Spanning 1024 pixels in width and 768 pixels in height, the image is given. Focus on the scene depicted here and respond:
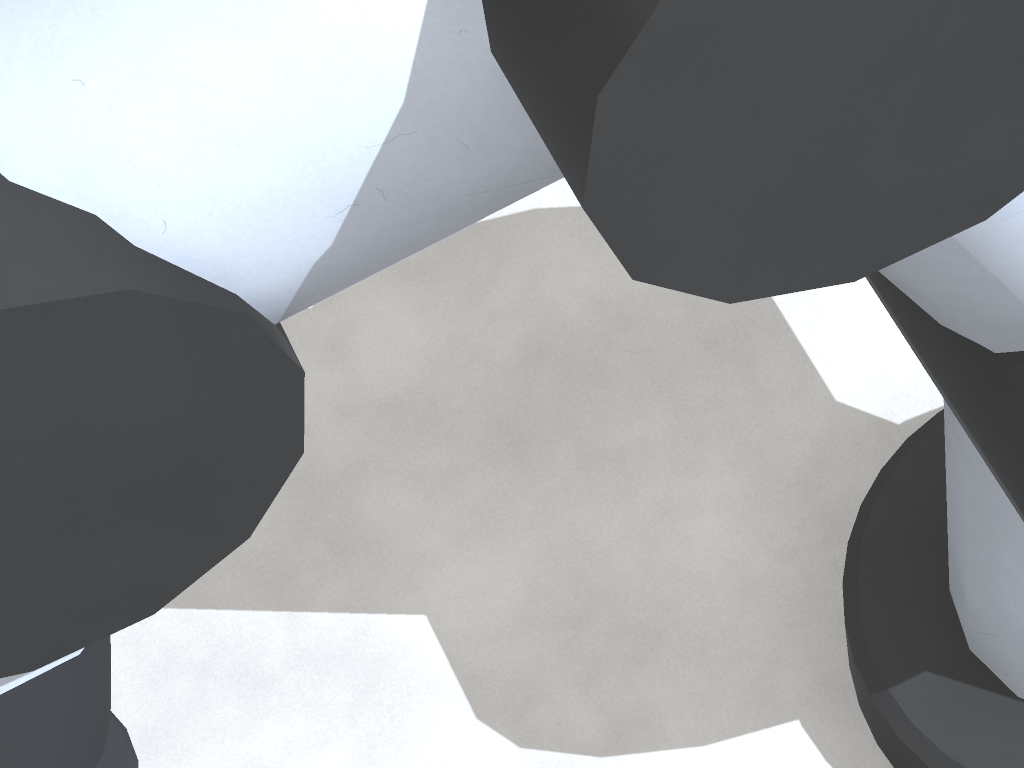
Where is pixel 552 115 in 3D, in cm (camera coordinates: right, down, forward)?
(0.5, -3.6, 36.8)

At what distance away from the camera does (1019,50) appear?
15.09 inches

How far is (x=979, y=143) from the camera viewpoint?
39.8 cm

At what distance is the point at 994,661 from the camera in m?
0.676

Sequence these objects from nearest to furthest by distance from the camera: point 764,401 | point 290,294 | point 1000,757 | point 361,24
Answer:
point 361,24
point 290,294
point 1000,757
point 764,401

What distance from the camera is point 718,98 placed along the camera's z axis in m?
0.362

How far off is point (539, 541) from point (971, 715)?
138 millimetres

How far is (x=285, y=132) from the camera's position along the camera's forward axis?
393mm

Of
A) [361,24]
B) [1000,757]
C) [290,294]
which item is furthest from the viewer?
[1000,757]

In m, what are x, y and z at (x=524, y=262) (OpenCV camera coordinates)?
(0.004, -0.035, 0.805)

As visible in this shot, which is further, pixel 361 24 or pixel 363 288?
pixel 363 288

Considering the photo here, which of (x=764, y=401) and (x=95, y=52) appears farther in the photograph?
(x=764, y=401)

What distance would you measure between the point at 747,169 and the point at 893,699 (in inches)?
12.96

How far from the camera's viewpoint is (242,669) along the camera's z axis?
2.469 feet

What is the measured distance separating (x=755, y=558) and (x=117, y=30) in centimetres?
38.3

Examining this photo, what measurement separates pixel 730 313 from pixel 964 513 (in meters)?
0.170

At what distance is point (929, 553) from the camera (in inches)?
27.59

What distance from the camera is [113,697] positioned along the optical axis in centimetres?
75.4

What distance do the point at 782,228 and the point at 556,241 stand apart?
415mm

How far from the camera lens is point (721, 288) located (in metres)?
0.399

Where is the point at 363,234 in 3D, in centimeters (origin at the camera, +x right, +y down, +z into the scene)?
(-2.2, -2.2, 40.8)
